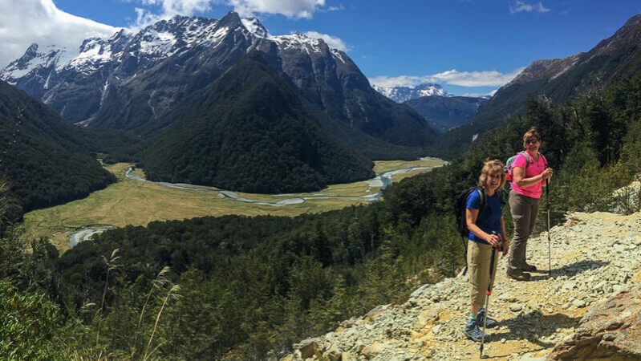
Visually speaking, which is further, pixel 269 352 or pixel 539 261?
pixel 269 352

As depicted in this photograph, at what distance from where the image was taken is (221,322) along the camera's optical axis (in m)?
15.0

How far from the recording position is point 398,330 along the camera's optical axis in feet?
26.1

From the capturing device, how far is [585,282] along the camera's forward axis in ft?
21.7

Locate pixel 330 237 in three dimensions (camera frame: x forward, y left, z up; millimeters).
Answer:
(53812, -1428, -8391)

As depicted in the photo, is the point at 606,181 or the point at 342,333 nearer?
the point at 342,333

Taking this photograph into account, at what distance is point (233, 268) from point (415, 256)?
23.2 metres

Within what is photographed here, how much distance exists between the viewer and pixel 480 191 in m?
6.17

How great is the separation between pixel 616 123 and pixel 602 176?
24069mm

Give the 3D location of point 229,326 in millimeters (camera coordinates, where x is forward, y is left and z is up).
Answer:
(15461, 3864, -6241)

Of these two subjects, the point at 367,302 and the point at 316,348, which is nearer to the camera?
the point at 316,348

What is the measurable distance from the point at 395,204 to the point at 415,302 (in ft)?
149

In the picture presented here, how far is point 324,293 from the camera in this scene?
2123cm

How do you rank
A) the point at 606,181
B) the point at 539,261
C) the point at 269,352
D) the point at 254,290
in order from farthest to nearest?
the point at 254,290, the point at 606,181, the point at 269,352, the point at 539,261

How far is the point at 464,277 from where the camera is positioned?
909 cm

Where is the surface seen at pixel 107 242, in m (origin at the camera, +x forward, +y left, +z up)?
(66.38, 39.05, -11.38)

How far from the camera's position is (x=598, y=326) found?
4.57 m

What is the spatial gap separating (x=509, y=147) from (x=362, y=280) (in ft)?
131

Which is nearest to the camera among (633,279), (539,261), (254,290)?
(633,279)

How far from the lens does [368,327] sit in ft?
29.5

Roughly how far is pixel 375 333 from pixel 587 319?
4.53 meters

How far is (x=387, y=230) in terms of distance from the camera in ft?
85.1

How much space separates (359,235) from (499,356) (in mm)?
46532
